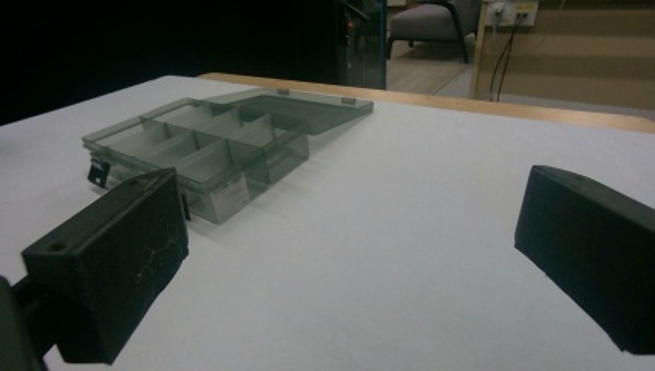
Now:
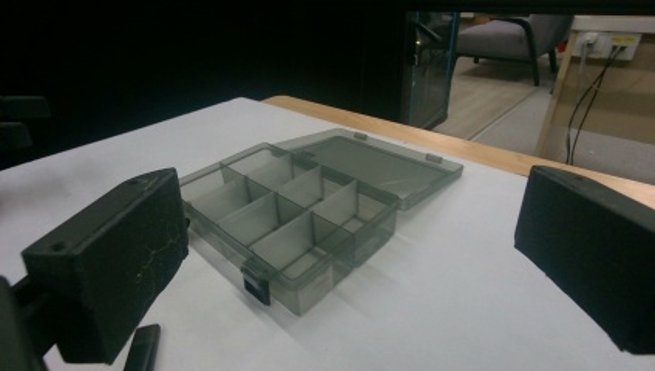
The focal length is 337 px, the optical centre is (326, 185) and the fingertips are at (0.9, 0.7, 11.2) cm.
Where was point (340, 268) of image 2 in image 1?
[255, 184]
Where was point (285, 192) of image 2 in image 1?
[202, 129]
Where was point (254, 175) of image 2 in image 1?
[173, 121]
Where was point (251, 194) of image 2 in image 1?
[170, 135]
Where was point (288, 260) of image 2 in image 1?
[205, 177]
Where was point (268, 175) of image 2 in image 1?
[187, 120]
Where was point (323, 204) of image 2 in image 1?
[238, 133]
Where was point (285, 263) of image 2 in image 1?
[201, 179]
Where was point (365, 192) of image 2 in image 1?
[280, 124]
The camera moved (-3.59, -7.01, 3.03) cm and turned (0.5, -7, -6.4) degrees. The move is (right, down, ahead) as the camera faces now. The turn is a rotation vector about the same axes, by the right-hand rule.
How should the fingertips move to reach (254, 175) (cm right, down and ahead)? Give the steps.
Same point in image 1: (173, 121)
Lens distortion: small
With the camera's turn undone = (173, 121) rotated by (-0.5, 7, 6.4) degrees = (228, 113)
Shift in y = 113 - 175 = -62 px
Pixels from centre = 113 - 185 = -72 px
Depth = (focal length · move down - pixels from centre · move ahead) / shift = (337 · (-7.01) - (-72) · 3.03) / (-62) = (-2362.37 - (-218.16)) / (-62) = -2144.21 / (-62) = 34.6 cm
Right of the camera = (x - centre x) · depth / focal length = (254 - 326) · 34.6 / 337 = -7.4 cm
Down from the camera = (y - centre y) · depth / focal length = (175 - 185) · 34.6 / 337 = -1.0 cm
From the fingertips = (right, down, depth) - fingertips = (-7.4, -1.0, 34.6) - (0.9, 0.7, 11.2) = (-8.3, -1.7, 23.4) cm
If I closed now, would that point be between the fingertips? no
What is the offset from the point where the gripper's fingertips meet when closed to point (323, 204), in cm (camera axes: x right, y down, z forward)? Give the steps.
Same point in image 1: (238, 133)
Lens distortion: small
With the camera's turn undone = (238, 133) rotated by (-0.5, 7, 6.4) degrees = (287, 130)
Shift in y = 130 - 204 = -74 px
Pixels from centre = 130 - 185 = -55 px
Depth = (focal length · move down - pixels from centre · move ahead) / shift = (337 · (-7.01) - (-55) · 3.03) / (-74) = (-2362.37 - (-166.65)) / (-74) = -2195.72 / (-74) = 29.7 cm
Right of the camera = (x - centre x) · depth / focal length = (323 - 326) · 29.7 / 337 = -0.3 cm
Down from the camera = (y - centre y) · depth / focal length = (204 - 185) · 29.7 / 337 = 1.7 cm
From the fingertips = (right, down, depth) - fingertips = (-0.3, 1.7, 29.7) - (0.9, 0.7, 11.2) = (-1.2, 1.0, 18.5) cm
If I closed now, would that point be between the fingertips? no
